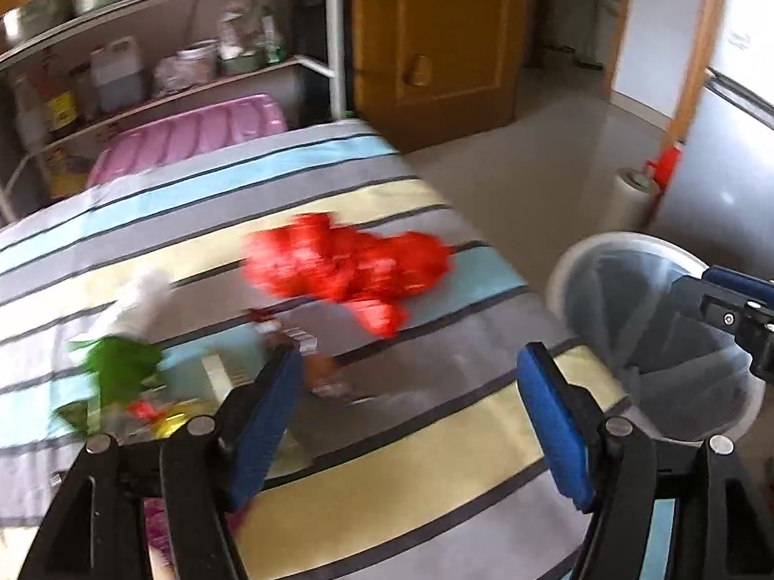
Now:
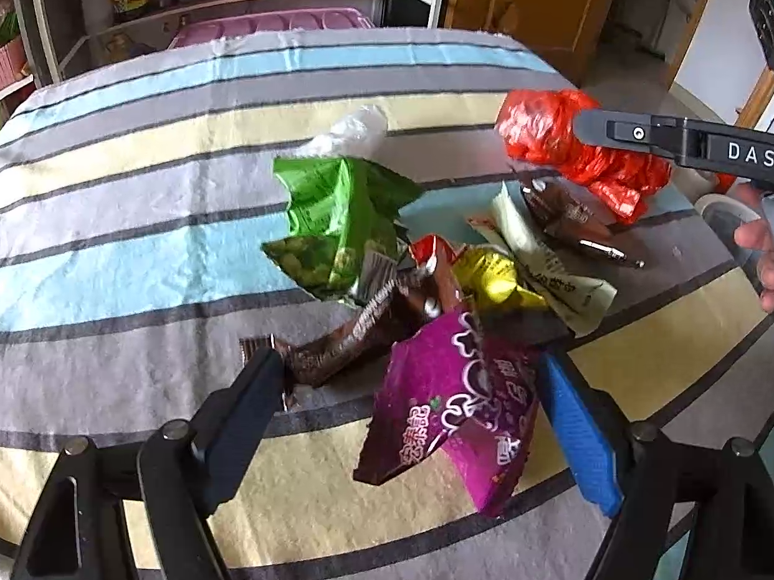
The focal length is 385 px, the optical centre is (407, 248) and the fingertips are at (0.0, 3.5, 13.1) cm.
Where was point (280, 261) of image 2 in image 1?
[67, 419]
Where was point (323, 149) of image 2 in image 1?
[108, 321]
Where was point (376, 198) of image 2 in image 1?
[129, 363]
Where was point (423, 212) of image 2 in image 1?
[183, 362]
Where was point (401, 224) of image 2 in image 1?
[150, 381]
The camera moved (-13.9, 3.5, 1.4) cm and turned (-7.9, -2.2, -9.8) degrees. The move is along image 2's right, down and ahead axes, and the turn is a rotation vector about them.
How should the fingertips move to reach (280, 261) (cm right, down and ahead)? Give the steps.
Same point in image 1: (67, 419)
Lens distortion: too large to triangulate
Depth ≈ 12.2 cm
Right of the camera ≈ -4.2 cm
Down from the camera ≈ 0.4 cm
From the fingertips = (right, down, depth) - fingertips = (-4.2, 0.4, 12.2) - (0.0, 3.5, 13.1) = (-4.2, -3.1, -0.9) cm
Between the fingers? no
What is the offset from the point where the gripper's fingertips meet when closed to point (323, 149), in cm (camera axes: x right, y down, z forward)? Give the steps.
Same point in image 1: (108, 321)
Lens distortion: too large to triangulate
Depth ≈ 17.3 cm
Right of the camera ≈ -3.9 cm
Down from the camera ≈ -4.7 cm
From the fingertips = (right, down, depth) - fingertips = (-3.9, -4.7, 17.3) - (0.0, 3.5, 13.1) = (-3.9, -8.2, 4.2) cm
Between the fingers? no
